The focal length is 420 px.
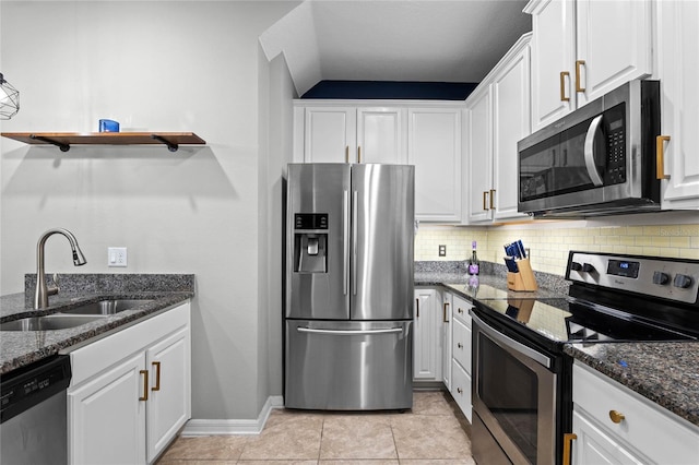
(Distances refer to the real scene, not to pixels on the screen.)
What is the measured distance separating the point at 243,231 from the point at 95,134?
37.8 inches

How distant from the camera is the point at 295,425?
9.08ft

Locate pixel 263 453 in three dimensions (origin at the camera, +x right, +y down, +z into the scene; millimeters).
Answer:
(-491, 1268, 2404)

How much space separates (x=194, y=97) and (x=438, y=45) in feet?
5.98

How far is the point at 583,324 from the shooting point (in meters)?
1.61

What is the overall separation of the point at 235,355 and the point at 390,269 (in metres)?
1.16

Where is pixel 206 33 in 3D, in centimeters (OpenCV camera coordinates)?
(-88, -123, 259)

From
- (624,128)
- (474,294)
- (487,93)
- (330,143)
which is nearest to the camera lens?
(624,128)

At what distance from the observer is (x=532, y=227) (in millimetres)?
3023

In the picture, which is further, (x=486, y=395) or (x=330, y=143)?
(x=330, y=143)

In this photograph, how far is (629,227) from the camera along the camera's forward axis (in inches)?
79.0

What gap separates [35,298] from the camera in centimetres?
200

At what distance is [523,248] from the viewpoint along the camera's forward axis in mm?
2828

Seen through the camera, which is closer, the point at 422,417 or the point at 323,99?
the point at 422,417

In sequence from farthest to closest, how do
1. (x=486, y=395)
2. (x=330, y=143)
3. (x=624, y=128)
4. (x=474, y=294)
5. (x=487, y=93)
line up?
(x=330, y=143) → (x=487, y=93) → (x=474, y=294) → (x=486, y=395) → (x=624, y=128)

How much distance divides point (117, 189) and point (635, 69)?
2.66 metres

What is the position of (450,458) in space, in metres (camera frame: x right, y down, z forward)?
(0.56, 1.26, 2.34)

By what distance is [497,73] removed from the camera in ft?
9.12

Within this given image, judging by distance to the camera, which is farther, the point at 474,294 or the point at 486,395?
the point at 474,294

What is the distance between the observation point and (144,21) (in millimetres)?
2568

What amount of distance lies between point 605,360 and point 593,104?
1018mm

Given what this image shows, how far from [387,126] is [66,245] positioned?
2.47 metres

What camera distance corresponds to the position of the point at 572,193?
5.80ft
